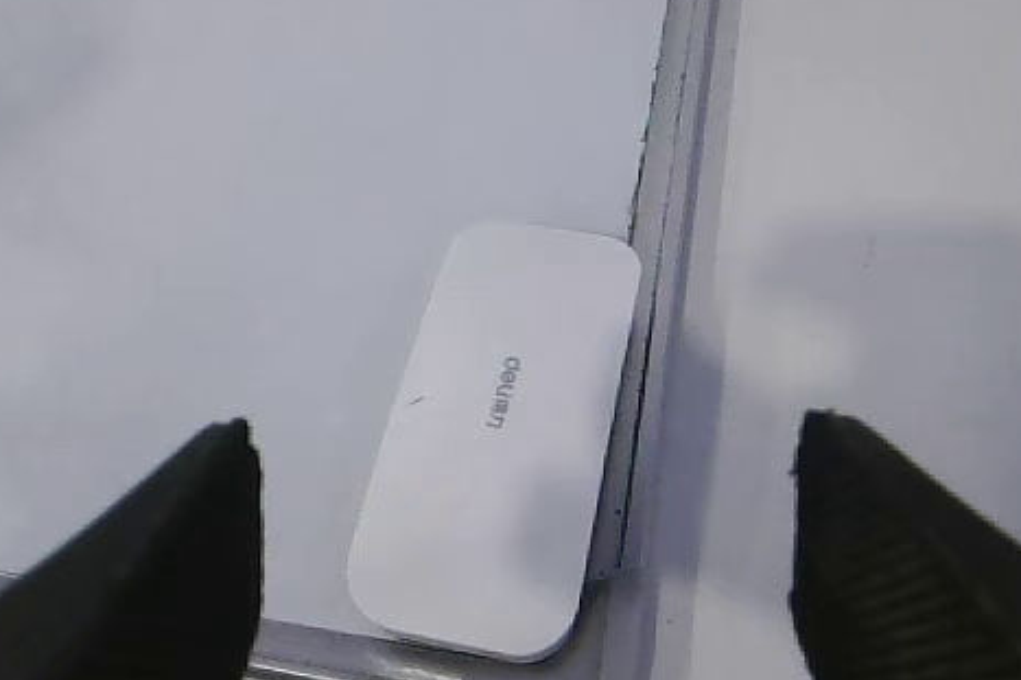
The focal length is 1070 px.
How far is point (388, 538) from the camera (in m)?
0.31
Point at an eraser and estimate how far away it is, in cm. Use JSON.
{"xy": [495, 438], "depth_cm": 32.5}
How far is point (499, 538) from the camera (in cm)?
30.7
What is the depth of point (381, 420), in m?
0.37
